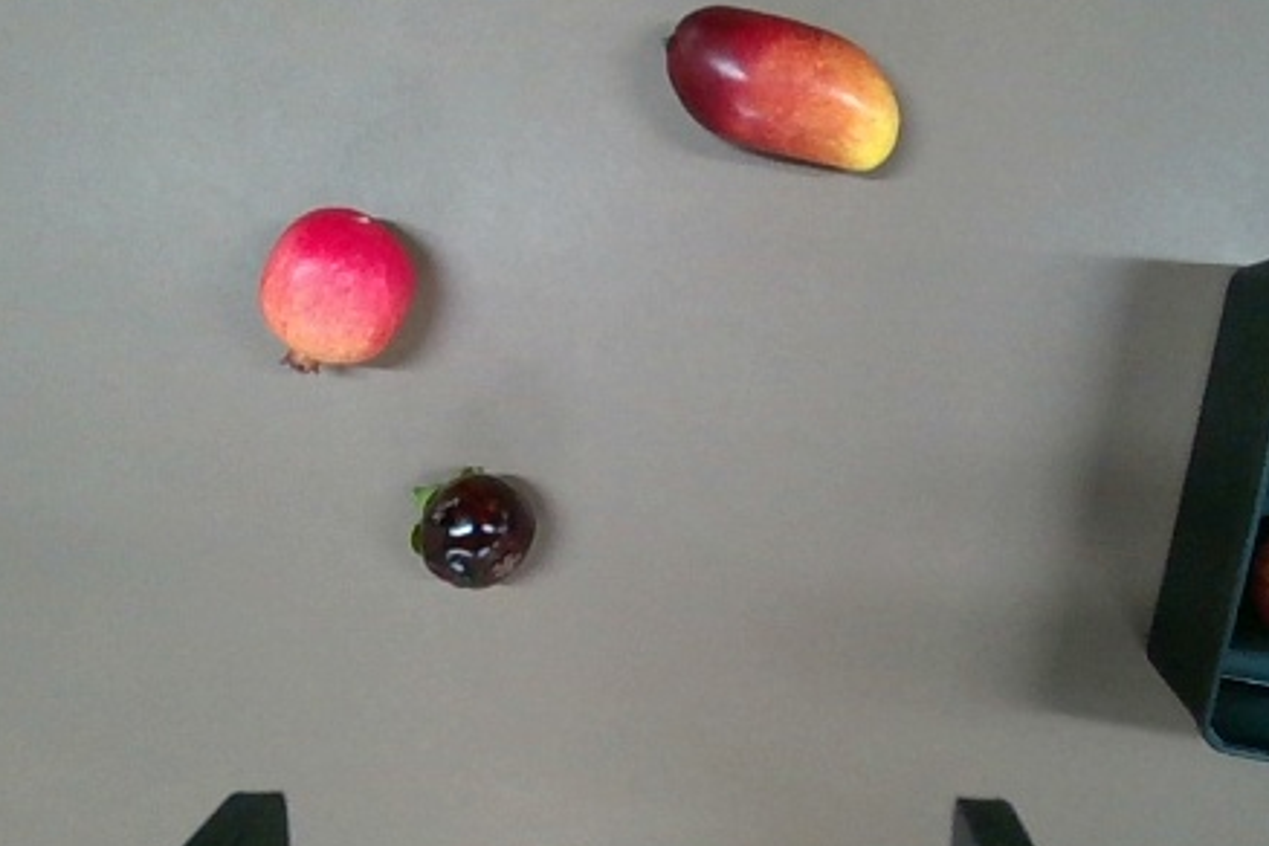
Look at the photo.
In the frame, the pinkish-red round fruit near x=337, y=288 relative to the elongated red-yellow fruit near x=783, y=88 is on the left.
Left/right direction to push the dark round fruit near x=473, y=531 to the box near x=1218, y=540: right.
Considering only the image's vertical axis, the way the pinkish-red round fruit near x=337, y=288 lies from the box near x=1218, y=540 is up.
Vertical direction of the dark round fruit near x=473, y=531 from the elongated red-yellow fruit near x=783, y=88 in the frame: down
